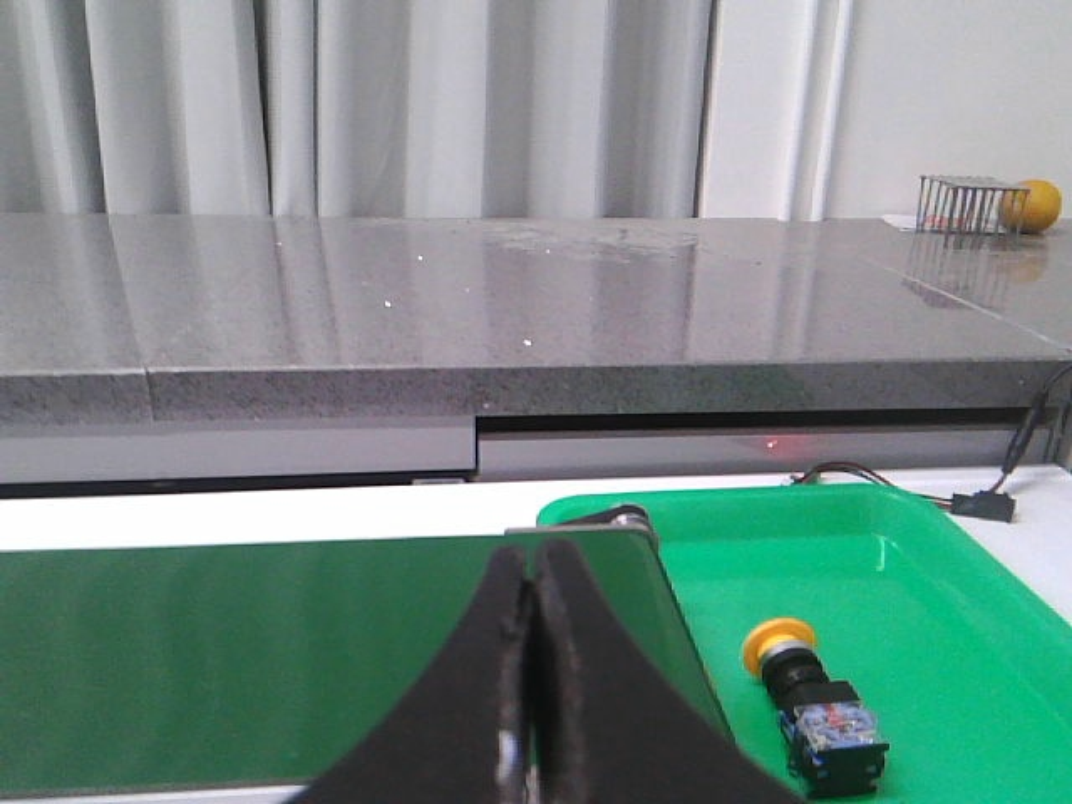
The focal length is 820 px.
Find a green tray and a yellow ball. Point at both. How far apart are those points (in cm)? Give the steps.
Green tray: at (947, 645), depth ≈ 44.7 cm
Yellow ball: at (1041, 210), depth ≈ 108.7 cm
Difference across the image ≈ 57.5 cm
Depth difference = 108.7 - 44.7 = 64.0 cm
Total distance = √(difference across the image² + depth difference²) = √(57.5² + 64.0²) = 86.0 cm
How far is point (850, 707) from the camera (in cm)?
36.1
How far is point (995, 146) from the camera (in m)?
1.201
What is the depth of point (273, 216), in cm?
110.9
